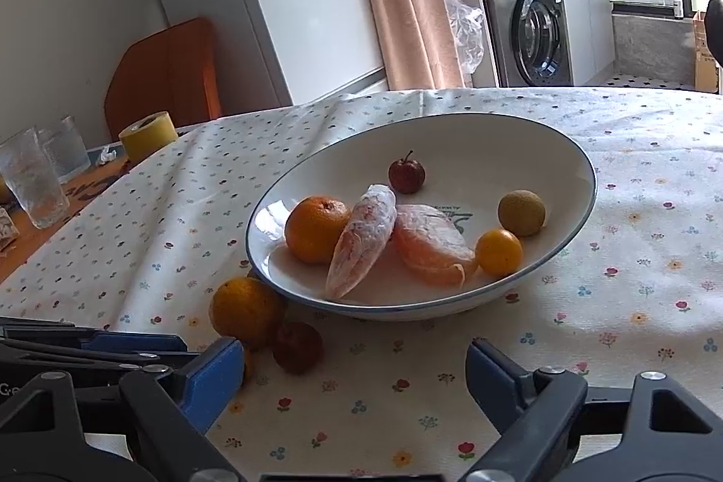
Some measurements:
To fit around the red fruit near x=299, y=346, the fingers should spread 2.5 cm.
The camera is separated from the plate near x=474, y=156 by 33.0 cm.
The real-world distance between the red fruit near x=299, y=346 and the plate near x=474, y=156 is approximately 19.0 cm.
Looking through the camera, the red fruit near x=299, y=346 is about 22.5 cm away.
